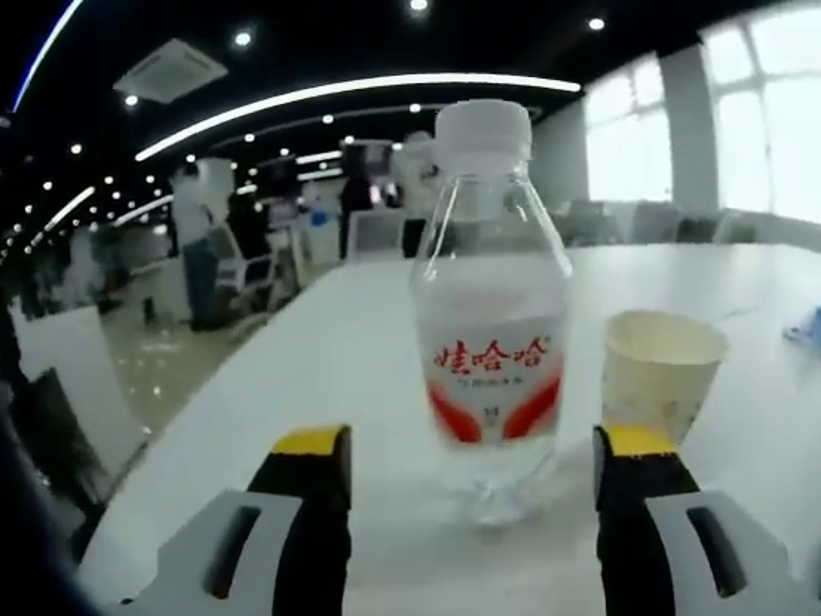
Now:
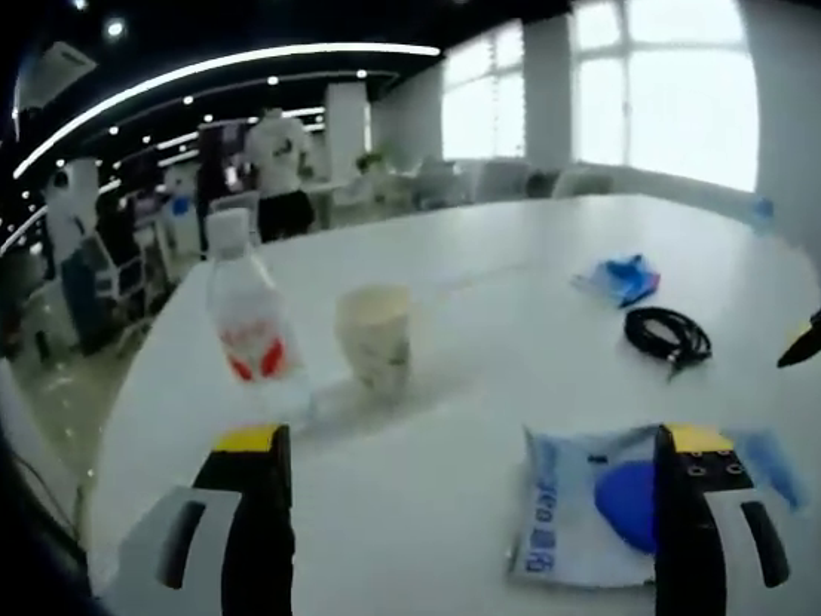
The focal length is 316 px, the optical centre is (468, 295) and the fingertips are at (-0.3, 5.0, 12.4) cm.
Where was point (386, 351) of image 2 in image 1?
[688, 405]
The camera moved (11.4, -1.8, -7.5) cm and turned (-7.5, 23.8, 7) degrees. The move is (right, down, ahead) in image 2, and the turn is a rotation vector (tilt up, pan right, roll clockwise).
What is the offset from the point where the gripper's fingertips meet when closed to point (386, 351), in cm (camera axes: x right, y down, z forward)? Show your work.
In image 1: (688, 405)
Lens distortion: too large to triangulate
Estimated depth ~ 22.8 cm
Right of the camera ~ -6.1 cm
Down from the camera ~ 4.2 cm
From the fingertips = (right, down, depth) - fingertips = (-6.1, 4.2, 22.8) - (-0.3, 5.0, 12.4) = (-5.8, -0.8, 10.4) cm
Would the fingertips close on that exact spot? no
